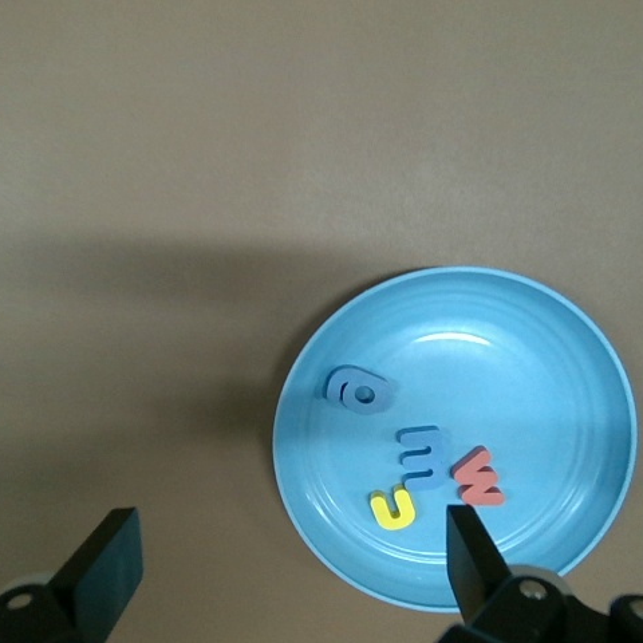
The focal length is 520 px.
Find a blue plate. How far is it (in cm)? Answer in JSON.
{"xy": [484, 358], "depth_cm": 29.0}
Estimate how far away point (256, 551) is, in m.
0.316
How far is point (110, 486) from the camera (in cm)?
31.2
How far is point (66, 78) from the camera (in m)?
0.279
